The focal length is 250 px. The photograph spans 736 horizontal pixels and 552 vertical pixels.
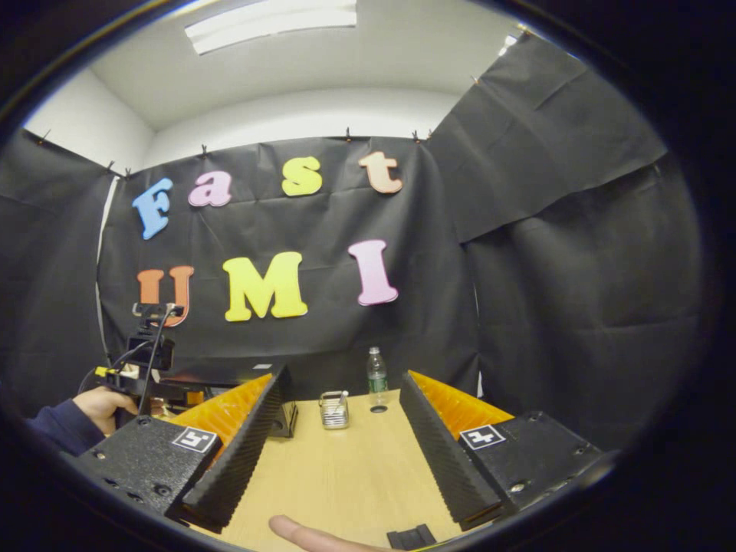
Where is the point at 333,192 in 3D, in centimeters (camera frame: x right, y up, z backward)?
(-16.3, 48.4, -117.4)

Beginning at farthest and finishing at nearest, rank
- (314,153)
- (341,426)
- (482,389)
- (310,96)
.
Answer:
1. (310,96)
2. (314,153)
3. (482,389)
4. (341,426)

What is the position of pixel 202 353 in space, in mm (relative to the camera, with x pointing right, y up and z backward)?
(-700, -383, -833)

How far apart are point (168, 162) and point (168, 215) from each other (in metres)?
0.447

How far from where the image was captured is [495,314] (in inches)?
37.43

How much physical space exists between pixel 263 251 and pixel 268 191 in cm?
37.5

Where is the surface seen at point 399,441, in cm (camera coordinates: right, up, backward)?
(9.6, -46.1, -47.8)

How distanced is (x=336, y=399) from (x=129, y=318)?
1.060 meters

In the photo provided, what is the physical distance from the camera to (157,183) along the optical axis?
91.0 centimetres

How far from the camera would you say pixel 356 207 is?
1.151 m

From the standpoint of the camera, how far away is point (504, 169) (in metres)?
0.788

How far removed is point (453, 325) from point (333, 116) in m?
1.691

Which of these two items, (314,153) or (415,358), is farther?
(314,153)

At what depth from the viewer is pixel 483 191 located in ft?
3.085

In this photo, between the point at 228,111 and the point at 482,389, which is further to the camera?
the point at 228,111

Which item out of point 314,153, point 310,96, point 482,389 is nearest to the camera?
point 482,389

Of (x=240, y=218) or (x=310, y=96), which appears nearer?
(x=240, y=218)

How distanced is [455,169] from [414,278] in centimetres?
68.1

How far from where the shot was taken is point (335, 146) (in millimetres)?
1249

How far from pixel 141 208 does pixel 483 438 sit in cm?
157.3

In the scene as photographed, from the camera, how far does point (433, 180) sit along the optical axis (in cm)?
127.0

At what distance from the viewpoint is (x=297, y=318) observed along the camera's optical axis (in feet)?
3.205

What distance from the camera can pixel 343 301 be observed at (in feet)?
3.360
